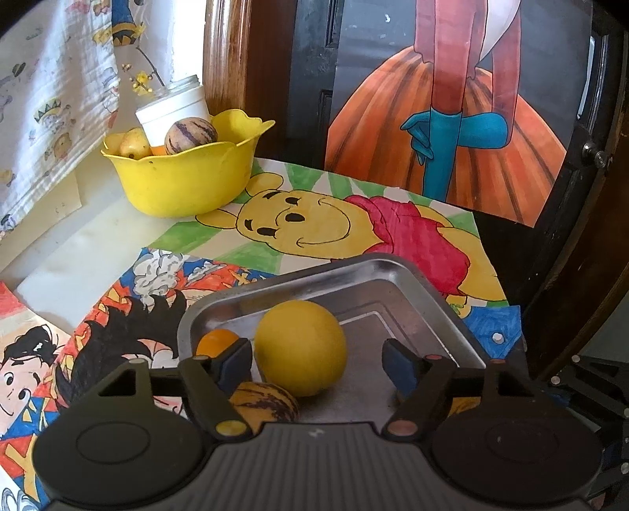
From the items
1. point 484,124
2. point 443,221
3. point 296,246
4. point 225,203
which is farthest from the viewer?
point 484,124

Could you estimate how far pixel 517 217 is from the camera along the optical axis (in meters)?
0.639

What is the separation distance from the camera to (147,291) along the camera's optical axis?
0.233 m

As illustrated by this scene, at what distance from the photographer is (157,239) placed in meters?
0.288

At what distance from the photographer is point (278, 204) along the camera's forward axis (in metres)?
0.373

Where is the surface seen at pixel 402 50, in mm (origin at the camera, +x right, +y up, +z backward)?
(178, 462, -459)

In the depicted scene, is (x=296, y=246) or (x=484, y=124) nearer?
(x=296, y=246)

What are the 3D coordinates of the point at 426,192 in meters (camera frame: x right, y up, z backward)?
(0.266, 0.194, -0.659)

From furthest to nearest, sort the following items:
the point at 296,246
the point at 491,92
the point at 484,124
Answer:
the point at 484,124 → the point at 491,92 → the point at 296,246

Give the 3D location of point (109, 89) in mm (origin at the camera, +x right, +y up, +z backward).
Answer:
(-262, 231, -241)

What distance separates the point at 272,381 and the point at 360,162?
0.605m

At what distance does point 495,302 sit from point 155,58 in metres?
0.572

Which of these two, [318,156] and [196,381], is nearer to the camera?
[196,381]

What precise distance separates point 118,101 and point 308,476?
16.97 inches

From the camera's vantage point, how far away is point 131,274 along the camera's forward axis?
24.5 cm

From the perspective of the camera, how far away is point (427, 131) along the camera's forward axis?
0.565 m

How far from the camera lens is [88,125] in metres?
0.237

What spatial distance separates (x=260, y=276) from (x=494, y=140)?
62.2cm

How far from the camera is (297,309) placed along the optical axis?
157 millimetres

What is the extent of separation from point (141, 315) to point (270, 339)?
138mm

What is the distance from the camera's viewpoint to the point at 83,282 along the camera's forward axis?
228 mm

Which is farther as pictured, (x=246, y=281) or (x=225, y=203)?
(x=225, y=203)

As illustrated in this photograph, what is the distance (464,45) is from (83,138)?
27.37 inches
